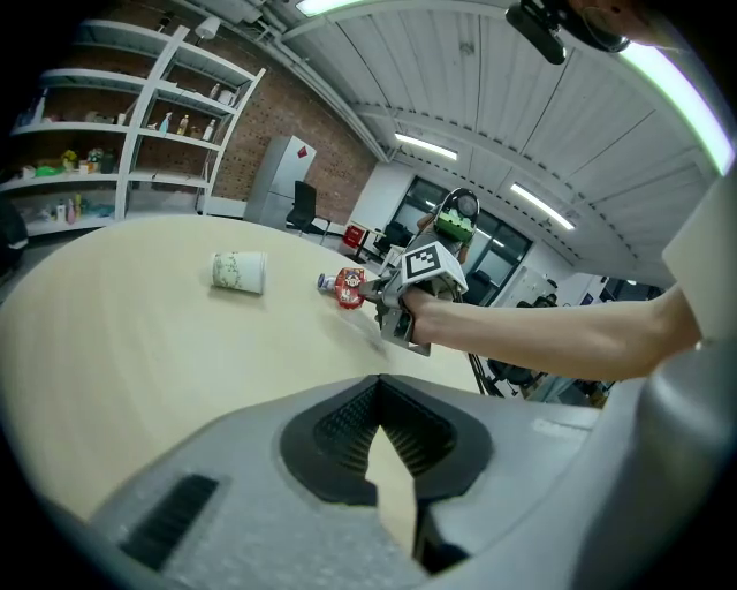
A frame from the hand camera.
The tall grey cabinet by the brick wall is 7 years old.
Of the spot at pixel (343,207) and the cup seen at (238,271), which one is farther from the camera?
spot at pixel (343,207)
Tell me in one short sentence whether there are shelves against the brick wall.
Yes, there are white shelves against the brick wall.
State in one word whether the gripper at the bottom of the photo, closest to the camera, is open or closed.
Closed
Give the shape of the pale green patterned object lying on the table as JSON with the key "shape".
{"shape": "cylinder"}
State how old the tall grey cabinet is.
7 years old
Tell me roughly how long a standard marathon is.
About 42.2 kilometres
